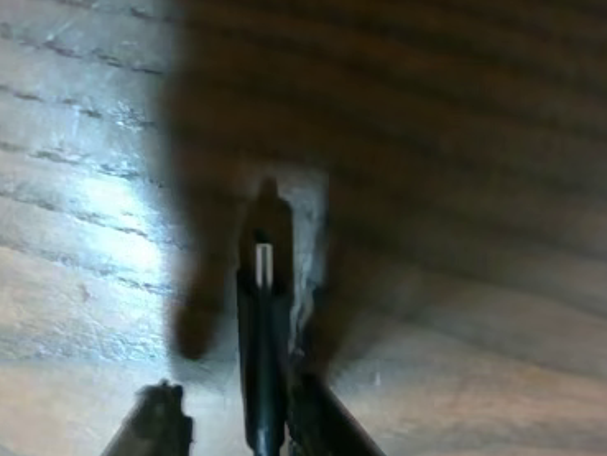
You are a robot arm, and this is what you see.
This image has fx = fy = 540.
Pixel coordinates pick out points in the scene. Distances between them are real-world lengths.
[request] Measure how far the spot at pixel x=186, y=104 and the spot at pixel x=389, y=290 are from each other.
[reply] The segment joining the spot at pixel x=186, y=104 and the spot at pixel x=389, y=290 has a length of 4.2 cm.
[request] The spot at pixel x=236, y=20 is how far from the camera?
[reply] The scene depth at the spot at pixel x=236, y=20 is 6.2 cm.
[request] Looking at this photo, what's the depth of the spot at pixel x=186, y=104?
[reply] The camera sees the spot at pixel x=186, y=104 at a depth of 6.8 cm.
[request] Looking at this photo, is the spot at pixel x=189, y=35 or the spot at pixel x=449, y=310 farther from where the picture was taken?
[reply] Of the spot at pixel x=189, y=35 and the spot at pixel x=449, y=310, the one farther from the camera is the spot at pixel x=449, y=310.
[request] What's the depth of the spot at pixel x=408, y=167 in this frame?
[reply] The camera is separated from the spot at pixel x=408, y=167 by 7.3 cm.
[request] Check: the spot at pixel x=389, y=290 nearer than 20 cm to camera? True or false?
[reply] True.
[request] Calculate the distance from the spot at pixel x=449, y=310 to the spot at pixel x=176, y=338.
[reply] The spot at pixel x=176, y=338 lies at a distance from the spot at pixel x=449, y=310 of about 4.5 cm.
[request] How much distance separates the camera from the spot at pixel x=176, y=338?
[reply] The spot at pixel x=176, y=338 appears at a camera distance of 9.2 cm.
